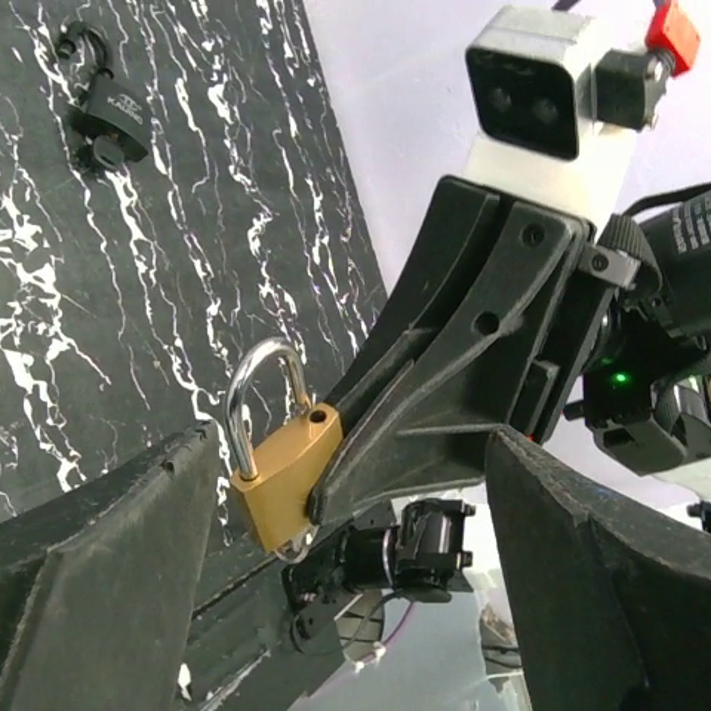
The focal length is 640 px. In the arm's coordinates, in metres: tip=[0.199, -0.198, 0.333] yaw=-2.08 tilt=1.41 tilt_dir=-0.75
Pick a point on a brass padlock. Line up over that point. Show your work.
Brass padlock: at (280, 467)
Spot straight below the gripper: (241, 458)
Error right in the picture: about 0.012 m
Error up in the picture: about 0.000 m
Picture right, in the arm's axes = (cos(yaw), sin(yaw)) = (cos(-2.08), sin(-2.08)) = (-0.487, -0.873)
Picture up, in the arm's axes = (-sin(yaw), cos(yaw)) = (0.873, -0.487)
Move = error right * picture right + error up * picture up = 0.012 * (-0.487, -0.873) + 0.000 * (0.873, -0.487) = (-0.006, -0.010) m
Target = tip + move = (0.199, -0.198) + (-0.006, -0.010) = (0.193, -0.208) m
Length of the move = sqrt((-0.006)^2 + (-0.010)^2) = 0.012 m
Lined up before moving (within 0.02 m)? 0.012 < 0.02, so yes
